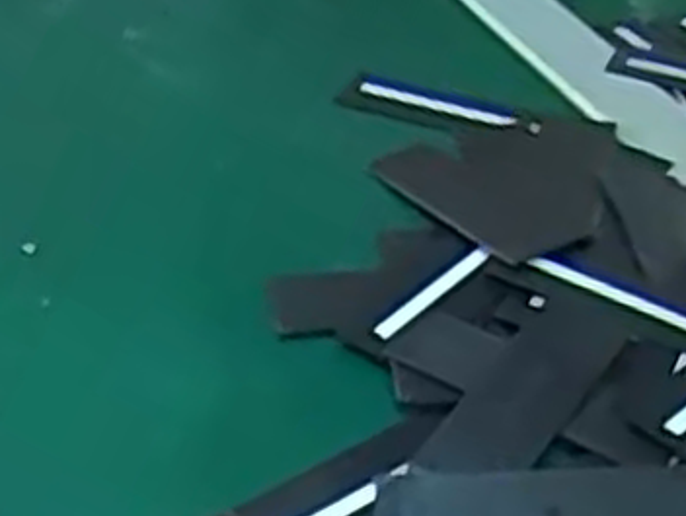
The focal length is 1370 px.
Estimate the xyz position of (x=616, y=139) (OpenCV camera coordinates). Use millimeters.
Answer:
(112, -48, 583)

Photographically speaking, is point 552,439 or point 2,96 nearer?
point 552,439

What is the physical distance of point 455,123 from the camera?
0.592 metres

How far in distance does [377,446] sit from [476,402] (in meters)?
0.038

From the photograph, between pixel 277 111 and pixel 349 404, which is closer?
pixel 349 404

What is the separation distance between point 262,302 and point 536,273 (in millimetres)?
96

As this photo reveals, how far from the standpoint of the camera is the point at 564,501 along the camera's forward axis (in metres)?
0.394

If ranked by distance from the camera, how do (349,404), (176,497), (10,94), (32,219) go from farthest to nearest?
(10,94) > (32,219) > (349,404) > (176,497)

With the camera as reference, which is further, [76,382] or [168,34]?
[168,34]

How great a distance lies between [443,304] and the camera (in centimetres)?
47.3

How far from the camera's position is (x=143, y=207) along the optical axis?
0.529m

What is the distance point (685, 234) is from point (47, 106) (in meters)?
0.271

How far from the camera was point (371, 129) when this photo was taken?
1.920 ft

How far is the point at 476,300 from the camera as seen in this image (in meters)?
0.479

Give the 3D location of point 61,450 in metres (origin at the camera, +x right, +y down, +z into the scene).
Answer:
(-0.086, 0.059, 0.410)

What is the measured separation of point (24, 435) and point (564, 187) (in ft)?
0.764

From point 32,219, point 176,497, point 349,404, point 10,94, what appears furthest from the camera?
point 10,94

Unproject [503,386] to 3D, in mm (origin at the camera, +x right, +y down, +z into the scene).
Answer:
(51, 41, 443)

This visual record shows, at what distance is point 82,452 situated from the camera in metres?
0.411

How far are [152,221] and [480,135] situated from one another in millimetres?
147

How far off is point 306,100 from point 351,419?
0.214 m

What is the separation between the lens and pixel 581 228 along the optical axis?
0.506 m

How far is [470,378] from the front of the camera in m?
0.445
